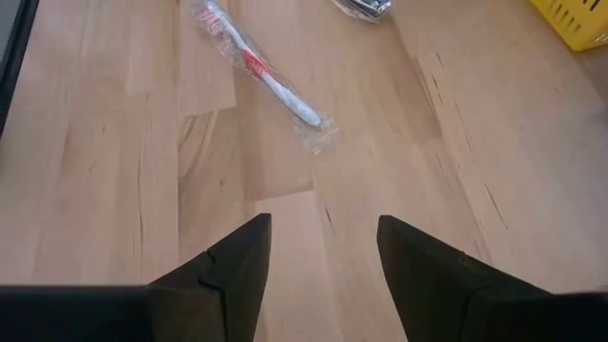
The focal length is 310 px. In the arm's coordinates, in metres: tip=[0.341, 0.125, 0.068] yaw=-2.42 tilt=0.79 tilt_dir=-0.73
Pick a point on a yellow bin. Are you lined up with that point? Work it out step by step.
Yellow bin: pixel (577, 17)
Where the gripper would land if lowered vertically: (336, 261)
Error right in the image ~ 0.171 m
Error up in the image ~ 0.155 m
Image right, in the arm's axes = (cos(yaw), sin(yaw)) = (cos(-2.42), sin(-2.42)) = (-0.751, -0.661)
Image up, in the arm's axes = (-sin(yaw), cos(yaw)) = (0.661, -0.751)
Move = error right * image right + error up * image up = 0.171 * (-0.751, -0.661) + 0.155 * (0.661, -0.751) = (-0.026, -0.229) m
New position = tip + move = (0.341, 0.125) + (-0.026, -0.229) = (0.315, -0.104) m
Length of the move = sqrt((-0.026)**2 + (-0.229)**2) = 0.230 m
Lined up (within 0.02 m)? 0.230 >= 0.02, so no
